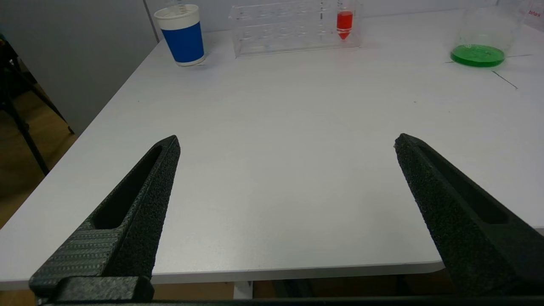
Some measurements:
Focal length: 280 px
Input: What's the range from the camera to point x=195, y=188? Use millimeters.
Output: Roughly 286 millimeters.
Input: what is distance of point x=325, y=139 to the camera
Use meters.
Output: Roughly 0.322 meters.
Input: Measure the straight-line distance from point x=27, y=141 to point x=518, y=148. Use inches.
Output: approx 82.7 inches
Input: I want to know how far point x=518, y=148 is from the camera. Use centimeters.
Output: The depth is 28.0 centimeters.
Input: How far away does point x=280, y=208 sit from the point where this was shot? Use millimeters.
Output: Roughly 256 millimeters from the viewpoint.
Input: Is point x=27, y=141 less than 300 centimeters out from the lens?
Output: Yep
